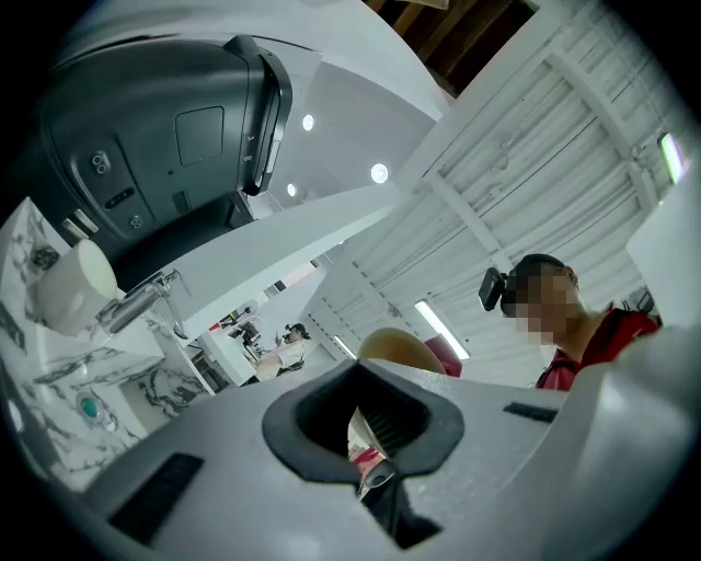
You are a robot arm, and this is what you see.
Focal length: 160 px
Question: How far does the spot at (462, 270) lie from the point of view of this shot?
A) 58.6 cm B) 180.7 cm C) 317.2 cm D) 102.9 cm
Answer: B)

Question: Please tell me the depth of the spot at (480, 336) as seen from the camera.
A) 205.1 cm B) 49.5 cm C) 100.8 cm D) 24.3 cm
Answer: A)

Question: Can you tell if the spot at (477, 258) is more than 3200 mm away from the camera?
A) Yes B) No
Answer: B)

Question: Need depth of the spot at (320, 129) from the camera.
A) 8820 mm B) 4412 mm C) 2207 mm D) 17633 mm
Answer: C)

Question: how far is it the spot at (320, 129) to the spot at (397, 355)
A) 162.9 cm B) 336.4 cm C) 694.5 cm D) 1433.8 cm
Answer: B)

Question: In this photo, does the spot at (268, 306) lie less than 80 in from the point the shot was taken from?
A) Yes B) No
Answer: B)

